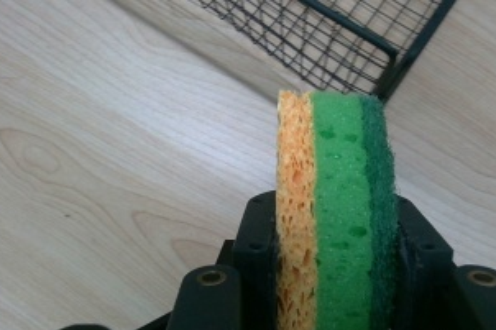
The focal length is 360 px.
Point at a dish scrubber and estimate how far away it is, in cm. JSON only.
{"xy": [334, 191], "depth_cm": 7.9}
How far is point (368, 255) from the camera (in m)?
0.077
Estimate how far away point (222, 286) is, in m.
0.068
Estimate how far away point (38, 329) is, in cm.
19.3
